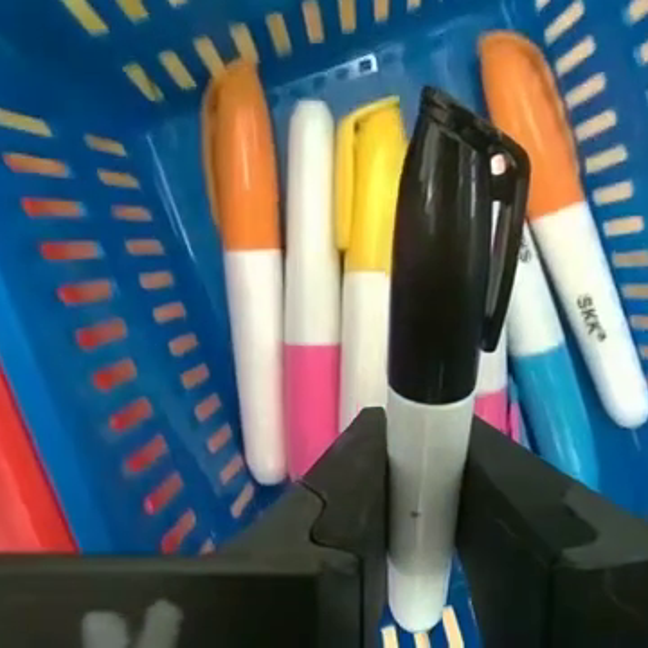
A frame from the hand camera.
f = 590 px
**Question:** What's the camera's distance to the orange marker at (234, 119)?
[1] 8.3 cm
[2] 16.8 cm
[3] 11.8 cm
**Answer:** [3]

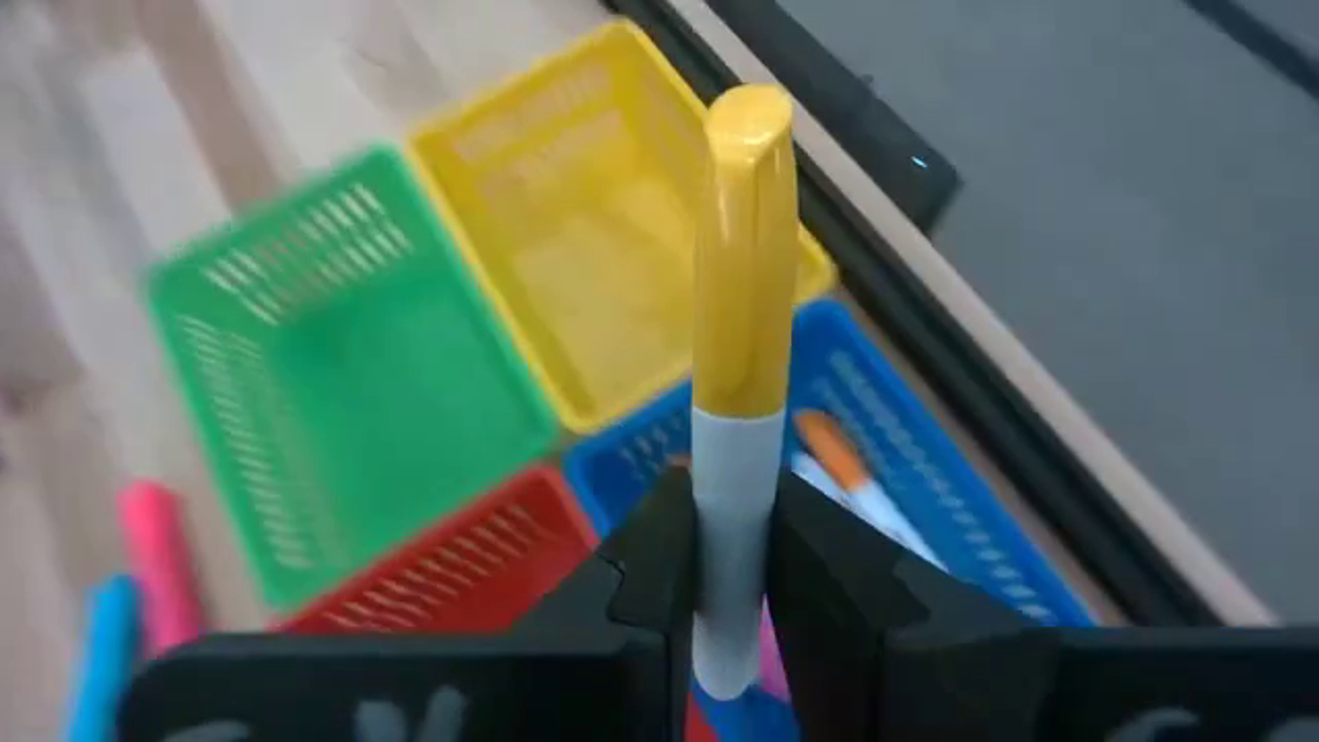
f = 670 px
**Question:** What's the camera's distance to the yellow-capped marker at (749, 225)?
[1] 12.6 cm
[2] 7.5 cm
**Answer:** [2]

